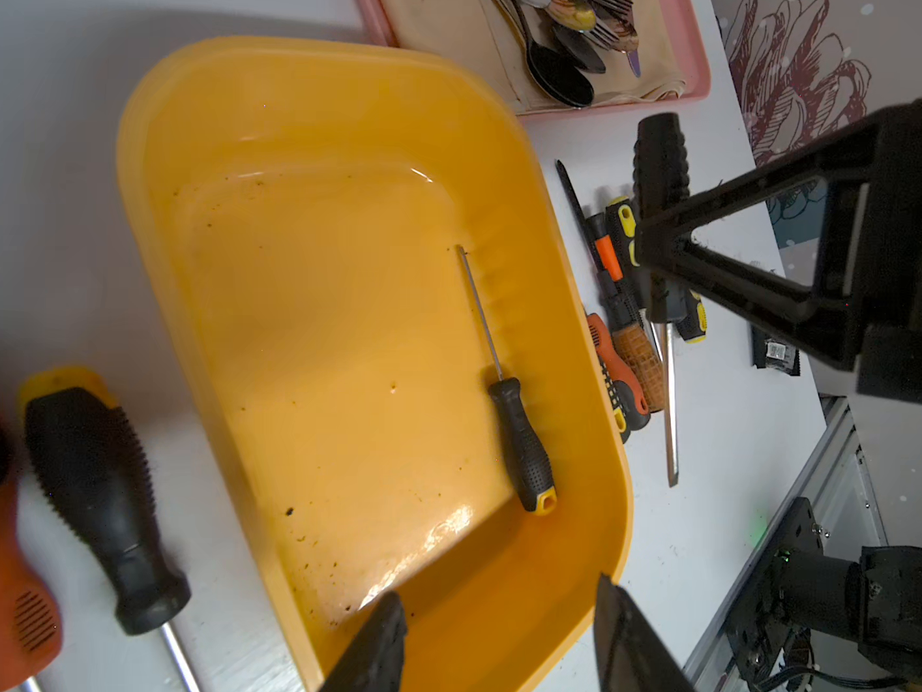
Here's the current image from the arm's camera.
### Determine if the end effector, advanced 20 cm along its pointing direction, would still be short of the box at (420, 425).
No

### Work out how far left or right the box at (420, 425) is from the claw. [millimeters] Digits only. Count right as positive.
-42

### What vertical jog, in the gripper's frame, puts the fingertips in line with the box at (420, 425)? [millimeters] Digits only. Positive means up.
-44

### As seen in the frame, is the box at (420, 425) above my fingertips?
Yes

